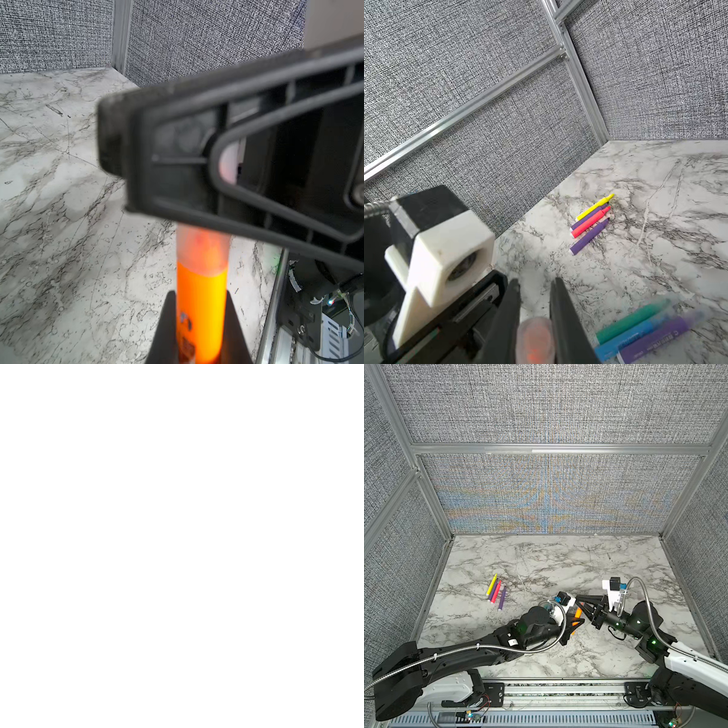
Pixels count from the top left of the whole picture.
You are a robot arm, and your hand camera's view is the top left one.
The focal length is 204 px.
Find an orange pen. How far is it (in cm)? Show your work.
Pixel: (201, 299)
Endpoints: (176, 294), (226, 294)
Apparent size = 226 - 176 = 50 px
True size: about 1.5 cm
Depth = focal length * true size / apparent size = 204 * 1.5 / 50 = 6.1 cm
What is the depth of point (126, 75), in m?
0.740
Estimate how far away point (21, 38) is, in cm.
48.0
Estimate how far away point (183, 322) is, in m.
0.061
